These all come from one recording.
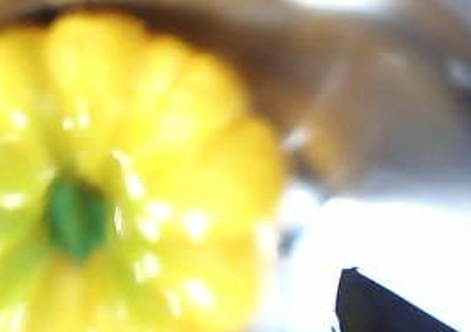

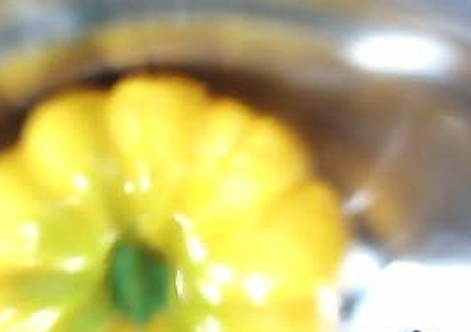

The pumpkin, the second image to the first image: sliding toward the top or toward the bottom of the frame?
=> toward the top
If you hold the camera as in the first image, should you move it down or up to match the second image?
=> up
